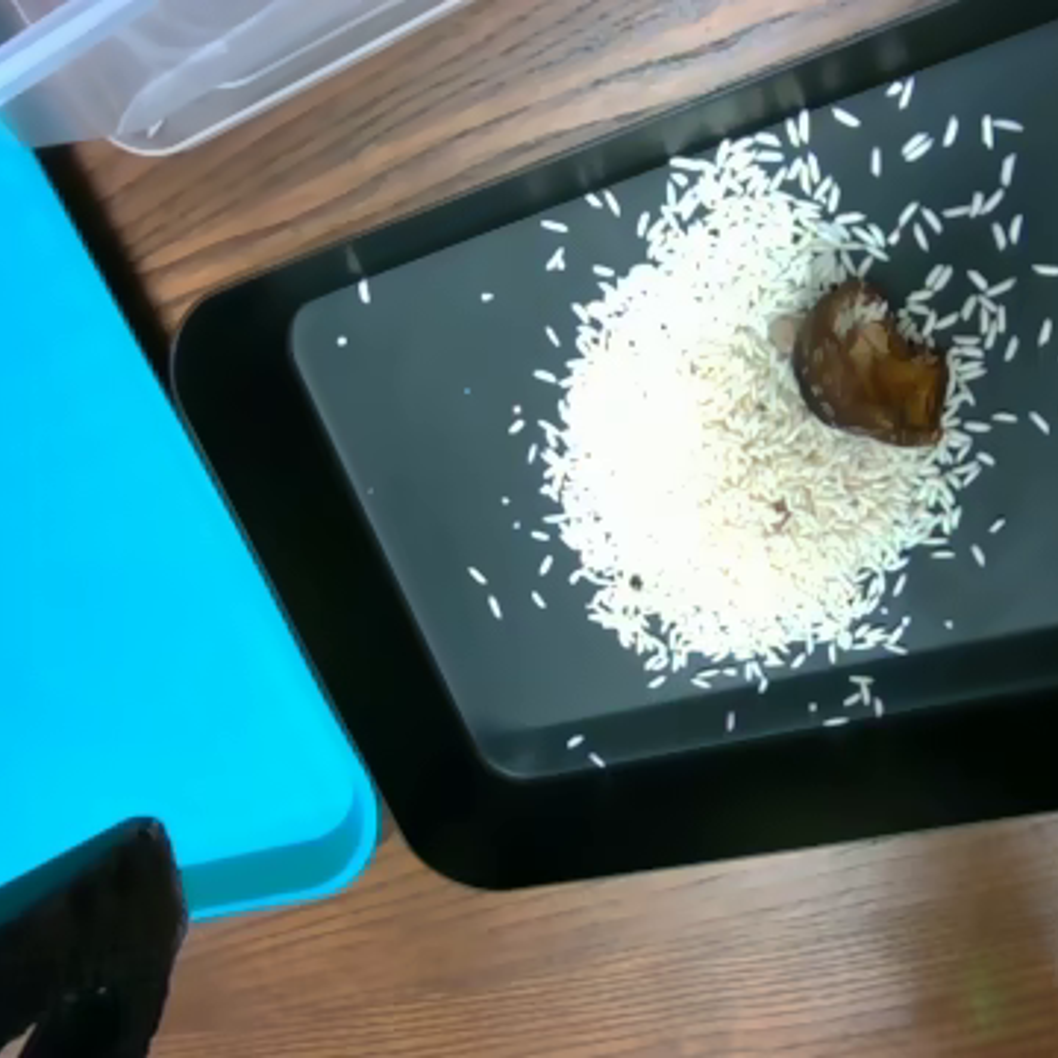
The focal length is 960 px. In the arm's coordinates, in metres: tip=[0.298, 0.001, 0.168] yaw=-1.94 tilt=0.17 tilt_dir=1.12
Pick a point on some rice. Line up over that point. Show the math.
Rice: pixel (715, 468)
Going straight down, the gripper lands at: (736, 399)
Error right in the image ≈ -0.005 m
Error up in the image ≈ -0.020 m
Image right, in the arm's axes = (cos(yaw), sin(yaw)) = (cos(-1.94), sin(-1.94)) = (-0.361, -0.933)
Image up, in the arm's axes = (-sin(yaw), cos(yaw)) = (0.933, -0.361)
Move = error right × image right + error up × image up = -0.005 × (-0.361, -0.933) + (-0.020) × (0.933, -0.361) = (-0.017, 0.012) m
New position = tip + move = (0.298, 0.001) + (-0.017, 0.012) = (0.281, 0.013) m
Length of the move = √((-0.017)² + 0.012²) = 0.021 m
Lined up before moving (within 0.02 m)? 0.021 ≥ 0.02, so no
